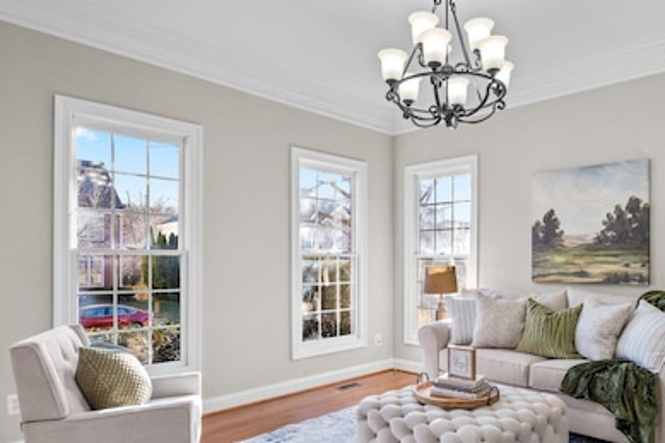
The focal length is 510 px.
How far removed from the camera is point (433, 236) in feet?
17.4

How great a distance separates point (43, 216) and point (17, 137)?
0.49 m

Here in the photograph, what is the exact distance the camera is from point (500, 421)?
90.5 inches

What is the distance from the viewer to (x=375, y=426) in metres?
2.61

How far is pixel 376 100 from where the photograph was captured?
5.23m

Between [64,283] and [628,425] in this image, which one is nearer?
[628,425]

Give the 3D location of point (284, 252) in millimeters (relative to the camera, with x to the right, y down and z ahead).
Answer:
(-407, 290, 4680)

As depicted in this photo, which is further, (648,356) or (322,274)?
(322,274)

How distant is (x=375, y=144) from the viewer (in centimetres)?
551

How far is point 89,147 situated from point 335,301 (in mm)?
2510

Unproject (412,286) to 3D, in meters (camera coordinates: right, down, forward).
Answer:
(0.88, 0.71, 5.40)

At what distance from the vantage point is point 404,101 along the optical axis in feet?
9.27

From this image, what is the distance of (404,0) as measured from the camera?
10.9ft

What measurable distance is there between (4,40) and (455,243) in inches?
150

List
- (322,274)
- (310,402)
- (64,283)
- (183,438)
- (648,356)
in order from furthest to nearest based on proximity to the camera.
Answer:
(322,274)
(310,402)
(64,283)
(648,356)
(183,438)

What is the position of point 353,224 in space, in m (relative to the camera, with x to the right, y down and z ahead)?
(0.24, 0.05, 5.33)

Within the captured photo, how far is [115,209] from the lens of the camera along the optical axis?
3.88 meters

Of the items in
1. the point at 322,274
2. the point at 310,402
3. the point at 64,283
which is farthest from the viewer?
the point at 322,274

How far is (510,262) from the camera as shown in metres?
4.54

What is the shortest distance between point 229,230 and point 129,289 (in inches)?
34.5

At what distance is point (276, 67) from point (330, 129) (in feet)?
2.76

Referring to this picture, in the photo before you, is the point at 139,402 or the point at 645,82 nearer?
the point at 139,402

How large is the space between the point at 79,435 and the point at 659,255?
3.87m
